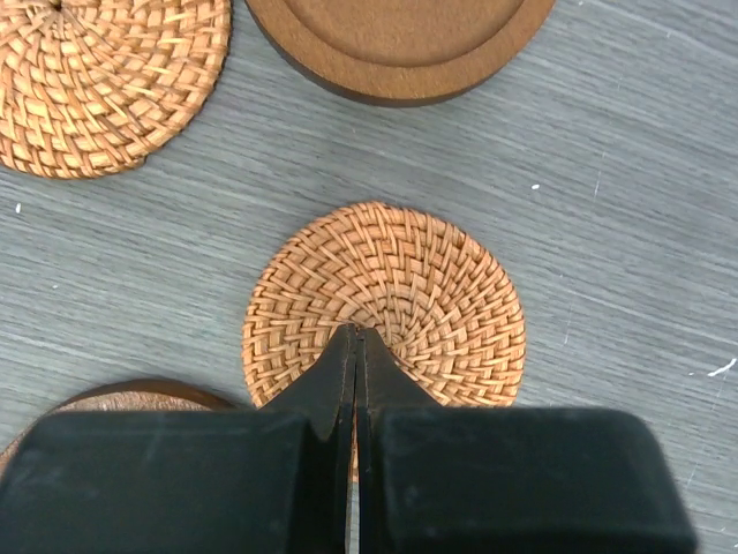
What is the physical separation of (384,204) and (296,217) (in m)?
0.03

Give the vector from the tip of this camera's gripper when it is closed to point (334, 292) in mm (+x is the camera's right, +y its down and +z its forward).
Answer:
(-7, -14, 3)

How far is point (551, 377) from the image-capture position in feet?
0.55

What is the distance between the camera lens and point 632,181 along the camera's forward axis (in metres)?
0.16

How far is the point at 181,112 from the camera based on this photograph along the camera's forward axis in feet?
0.47

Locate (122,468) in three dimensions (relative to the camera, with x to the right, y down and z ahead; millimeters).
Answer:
(-17, 13, 31)

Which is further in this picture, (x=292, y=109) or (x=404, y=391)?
(x=292, y=109)

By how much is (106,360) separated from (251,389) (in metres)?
0.05

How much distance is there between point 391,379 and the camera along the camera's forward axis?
0.318ft

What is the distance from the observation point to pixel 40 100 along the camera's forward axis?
0.14 meters

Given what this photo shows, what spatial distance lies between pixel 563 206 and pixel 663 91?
0.05 meters

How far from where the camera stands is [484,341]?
15.6cm

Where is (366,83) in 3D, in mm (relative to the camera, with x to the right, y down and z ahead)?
(1, -63, 143)

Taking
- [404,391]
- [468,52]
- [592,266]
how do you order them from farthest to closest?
1. [592,266]
2. [468,52]
3. [404,391]

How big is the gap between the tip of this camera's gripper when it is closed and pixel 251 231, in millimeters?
50

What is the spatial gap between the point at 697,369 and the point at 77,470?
0.20 meters

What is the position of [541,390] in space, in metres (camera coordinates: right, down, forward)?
(0.066, 0.040, 0.167)

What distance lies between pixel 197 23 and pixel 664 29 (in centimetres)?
15.9

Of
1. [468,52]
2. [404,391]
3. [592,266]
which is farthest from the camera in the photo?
[592,266]

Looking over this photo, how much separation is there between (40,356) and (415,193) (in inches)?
5.51

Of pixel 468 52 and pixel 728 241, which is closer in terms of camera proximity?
pixel 468 52

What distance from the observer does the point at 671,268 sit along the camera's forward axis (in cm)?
16.6

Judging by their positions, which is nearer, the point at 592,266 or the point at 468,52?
the point at 468,52

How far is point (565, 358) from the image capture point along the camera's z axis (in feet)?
0.55

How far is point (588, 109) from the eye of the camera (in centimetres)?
15.9

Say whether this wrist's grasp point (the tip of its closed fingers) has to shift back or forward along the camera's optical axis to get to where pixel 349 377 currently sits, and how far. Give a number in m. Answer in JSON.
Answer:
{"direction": "back", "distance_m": 0.051}

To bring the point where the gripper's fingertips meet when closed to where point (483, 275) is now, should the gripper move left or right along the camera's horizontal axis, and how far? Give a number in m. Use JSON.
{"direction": "right", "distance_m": 0.043}
